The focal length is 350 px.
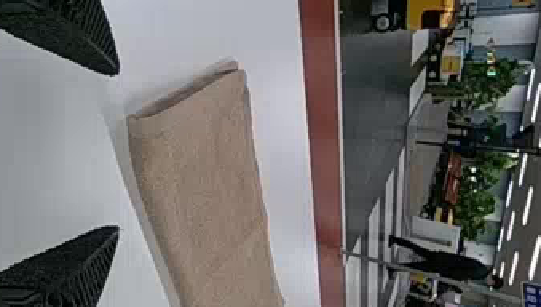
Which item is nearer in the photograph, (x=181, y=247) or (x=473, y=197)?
(x=181, y=247)

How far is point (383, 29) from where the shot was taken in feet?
12.273

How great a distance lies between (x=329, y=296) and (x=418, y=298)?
538.3cm

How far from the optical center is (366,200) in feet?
14.519

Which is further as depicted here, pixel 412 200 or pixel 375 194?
pixel 412 200

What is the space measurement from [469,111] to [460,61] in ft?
4.584

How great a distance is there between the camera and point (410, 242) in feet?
22.430

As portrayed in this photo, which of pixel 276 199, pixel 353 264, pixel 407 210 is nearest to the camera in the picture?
pixel 276 199

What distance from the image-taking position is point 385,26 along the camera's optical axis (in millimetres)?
3706

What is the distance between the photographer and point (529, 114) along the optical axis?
31.666 feet

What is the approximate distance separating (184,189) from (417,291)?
8817 mm

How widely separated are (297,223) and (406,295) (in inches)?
336.22

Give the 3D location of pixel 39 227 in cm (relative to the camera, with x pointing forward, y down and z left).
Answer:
(22.3, 5.0, 15.6)

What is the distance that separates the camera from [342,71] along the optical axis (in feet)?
10.360

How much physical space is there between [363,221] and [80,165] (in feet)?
14.465

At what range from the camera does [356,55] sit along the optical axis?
3477 mm

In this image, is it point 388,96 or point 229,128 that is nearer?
point 229,128

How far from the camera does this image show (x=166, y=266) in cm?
33.1

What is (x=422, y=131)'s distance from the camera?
7.105 metres

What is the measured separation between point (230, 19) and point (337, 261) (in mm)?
3611

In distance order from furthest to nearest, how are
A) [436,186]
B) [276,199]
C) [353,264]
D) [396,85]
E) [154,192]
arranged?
[436,186], [396,85], [353,264], [276,199], [154,192]

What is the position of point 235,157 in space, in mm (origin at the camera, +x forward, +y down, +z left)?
(398, 5, 41)

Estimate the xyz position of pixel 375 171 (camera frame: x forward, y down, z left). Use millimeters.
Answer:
(4653, 241, -1384)
